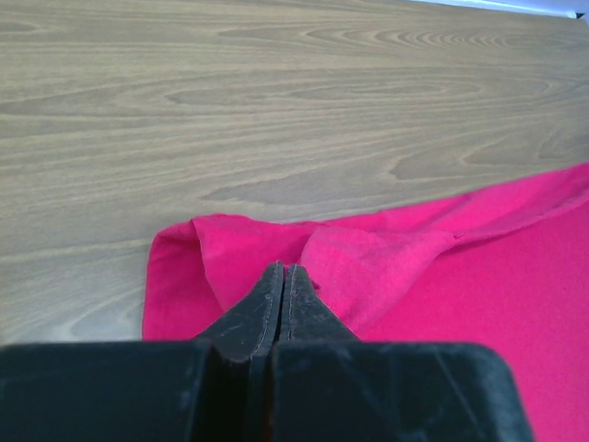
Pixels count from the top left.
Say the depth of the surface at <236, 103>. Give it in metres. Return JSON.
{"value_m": 0.344}
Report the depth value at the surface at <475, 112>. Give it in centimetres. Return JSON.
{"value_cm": 46.4}
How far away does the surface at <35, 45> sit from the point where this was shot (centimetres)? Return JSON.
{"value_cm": 29.8}
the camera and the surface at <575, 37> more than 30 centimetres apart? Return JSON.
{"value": true}
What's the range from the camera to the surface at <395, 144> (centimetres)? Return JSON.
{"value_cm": 39.6}
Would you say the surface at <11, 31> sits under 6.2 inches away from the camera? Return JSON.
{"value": false}
